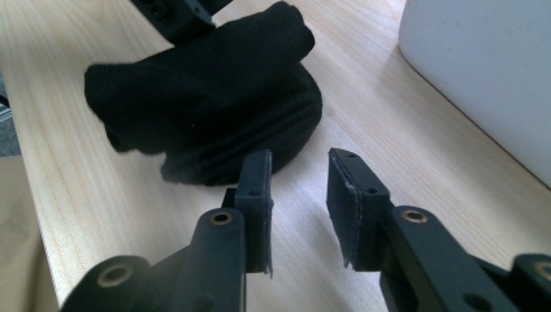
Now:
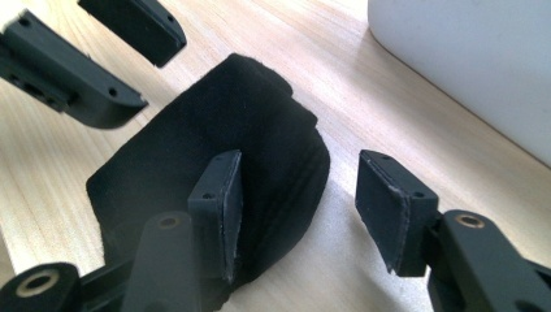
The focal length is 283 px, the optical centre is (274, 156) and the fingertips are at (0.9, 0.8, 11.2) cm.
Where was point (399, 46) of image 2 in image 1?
[426, 65]
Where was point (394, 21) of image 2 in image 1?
[424, 41]
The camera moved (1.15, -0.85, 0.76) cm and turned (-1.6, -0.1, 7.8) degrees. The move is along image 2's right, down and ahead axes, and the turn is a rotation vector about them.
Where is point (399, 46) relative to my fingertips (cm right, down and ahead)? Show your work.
In image 1: (426, 65)
Lens distortion: small
With the camera's turn undone = (426, 65) rotated by (1.6, 0.1, -7.8) degrees = (414, 36)
Shift in x = 414 − 399 = 15 px
Pixels from centre = 414 − 274 = 140 px
Depth = (focal length × move right − pixels from centre × move ahead) ÷ shift = (283 × 1.15 − 140 × 0.76) ÷ 15 = (325.45 − 106.4) ÷ 15 = 219.05 ÷ 15 = 14.6 cm
Right of the camera = (x − centre x) × depth ÷ focal length = (399 − 274) × 14.6 ÷ 283 = 6.4 cm
Down from the camera = (y − centre y) × depth ÷ focal length = (46 − 156) × 14.6 ÷ 283 = -5.7 cm
From the fingertips = (right, down, depth) − fingertips = (6.4, -5.7, 14.6) − (0.9, 0.8, 11.2) = (5.5, -6.5, 3.4) cm
Would closing now pinch that exact spot? no
